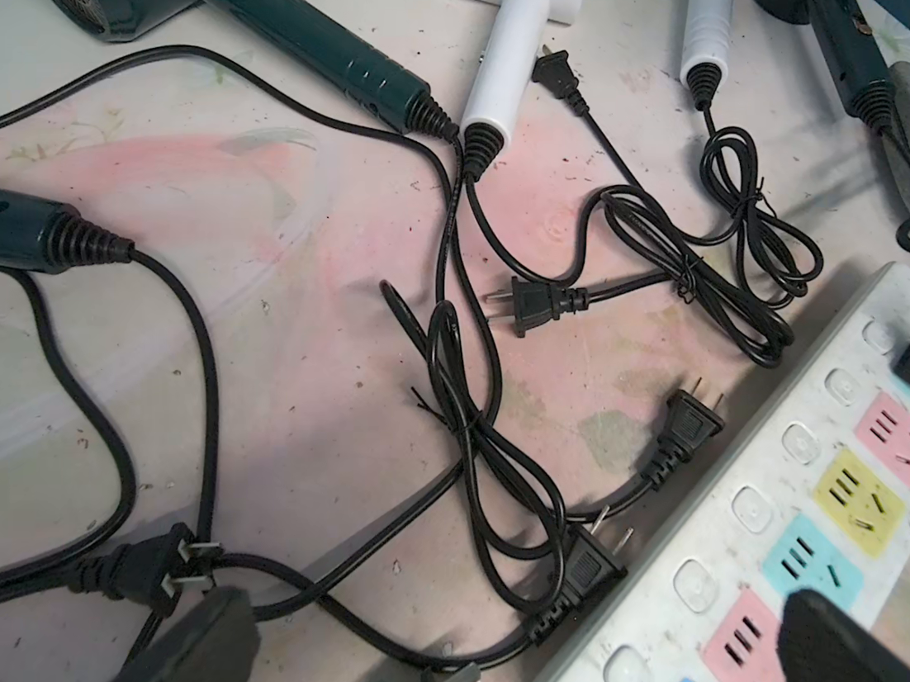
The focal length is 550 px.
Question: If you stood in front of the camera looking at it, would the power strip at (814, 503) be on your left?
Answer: yes

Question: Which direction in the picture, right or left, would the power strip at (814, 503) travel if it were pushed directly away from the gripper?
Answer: right

